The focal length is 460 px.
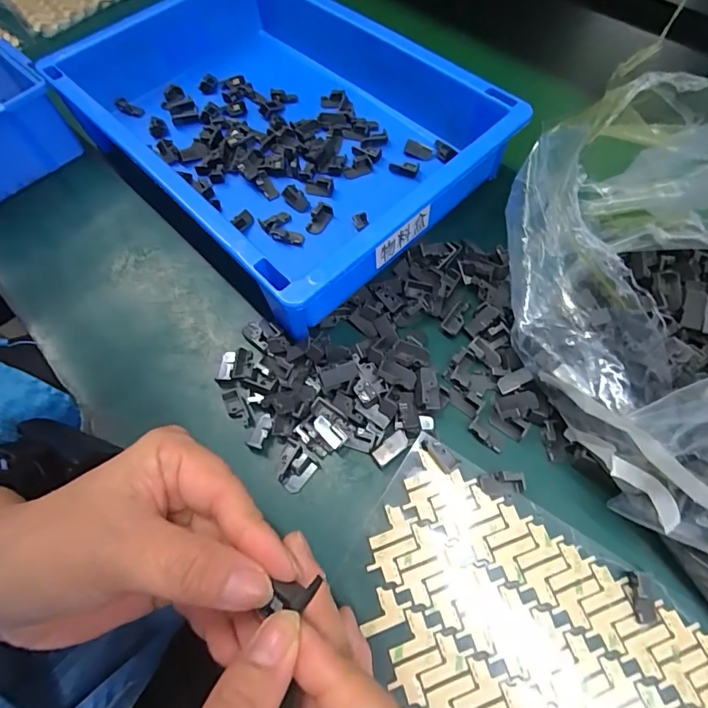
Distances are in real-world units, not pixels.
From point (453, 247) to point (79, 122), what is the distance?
0.320m

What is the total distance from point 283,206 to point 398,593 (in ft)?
0.824

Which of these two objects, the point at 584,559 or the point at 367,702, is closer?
the point at 367,702

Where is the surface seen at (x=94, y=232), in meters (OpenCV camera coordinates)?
(-0.201, -0.098, 0.357)

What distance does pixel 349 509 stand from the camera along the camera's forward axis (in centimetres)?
25.8

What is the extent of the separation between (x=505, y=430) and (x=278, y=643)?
164mm

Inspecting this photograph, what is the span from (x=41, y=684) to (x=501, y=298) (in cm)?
32.9

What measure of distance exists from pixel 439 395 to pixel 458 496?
0.056 metres

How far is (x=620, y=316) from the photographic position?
9.57 inches

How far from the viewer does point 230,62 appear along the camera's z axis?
0.420m

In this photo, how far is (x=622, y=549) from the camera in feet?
0.788

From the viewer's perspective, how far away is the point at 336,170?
13.12 inches

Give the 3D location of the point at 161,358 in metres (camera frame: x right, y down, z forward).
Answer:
(-0.123, 0.000, 0.303)

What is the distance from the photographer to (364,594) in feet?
0.788

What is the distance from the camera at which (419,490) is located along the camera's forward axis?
252 mm

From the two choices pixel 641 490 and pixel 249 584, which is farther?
pixel 641 490

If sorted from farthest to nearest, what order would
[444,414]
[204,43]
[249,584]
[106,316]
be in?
[204,43] > [106,316] > [444,414] > [249,584]

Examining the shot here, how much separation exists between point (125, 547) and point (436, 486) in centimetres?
15.0

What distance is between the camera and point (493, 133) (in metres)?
0.271

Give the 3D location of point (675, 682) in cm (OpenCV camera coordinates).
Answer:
(14.5, 14.5, 21.9)

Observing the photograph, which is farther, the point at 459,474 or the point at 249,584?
the point at 459,474

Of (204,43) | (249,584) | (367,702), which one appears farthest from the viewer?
(204,43)

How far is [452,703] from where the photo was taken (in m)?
0.222
